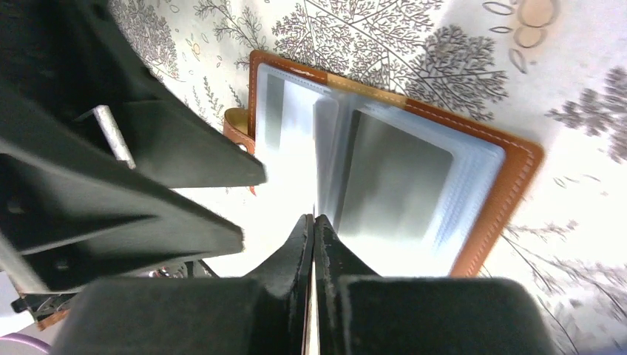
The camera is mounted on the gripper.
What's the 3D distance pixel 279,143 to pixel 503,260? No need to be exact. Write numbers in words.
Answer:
Thirteen centimetres.
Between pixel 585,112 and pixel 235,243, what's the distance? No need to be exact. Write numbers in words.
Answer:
Fourteen centimetres.
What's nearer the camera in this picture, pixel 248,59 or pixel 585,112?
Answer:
Pixel 585,112.
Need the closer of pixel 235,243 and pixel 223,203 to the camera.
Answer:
Pixel 235,243.
